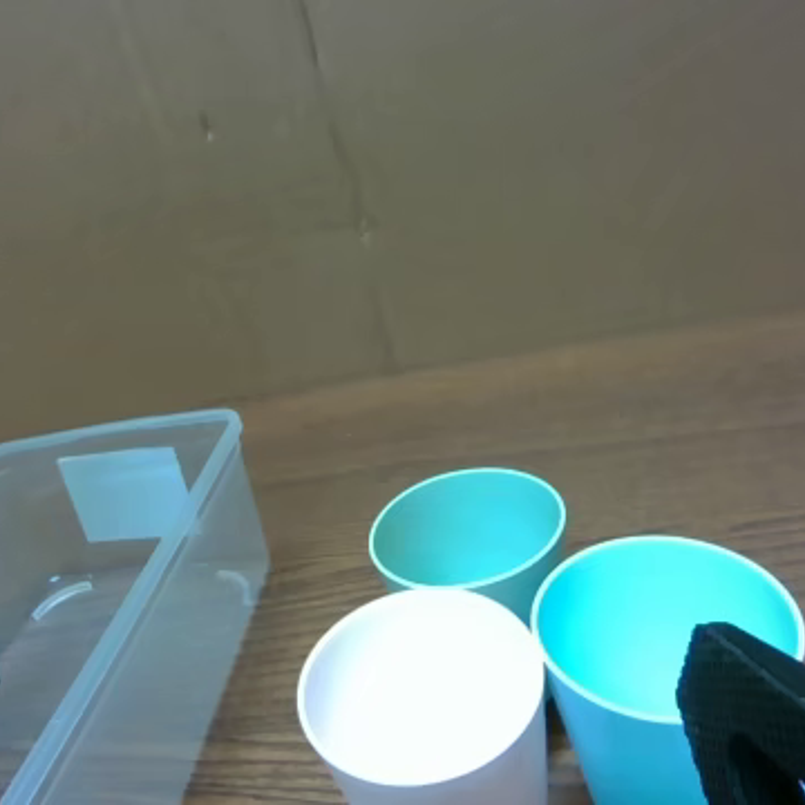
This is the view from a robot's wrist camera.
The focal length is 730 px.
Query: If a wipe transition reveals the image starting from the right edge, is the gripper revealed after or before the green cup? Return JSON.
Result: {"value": "after"}
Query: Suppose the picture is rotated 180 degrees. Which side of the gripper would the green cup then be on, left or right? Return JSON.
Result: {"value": "left"}
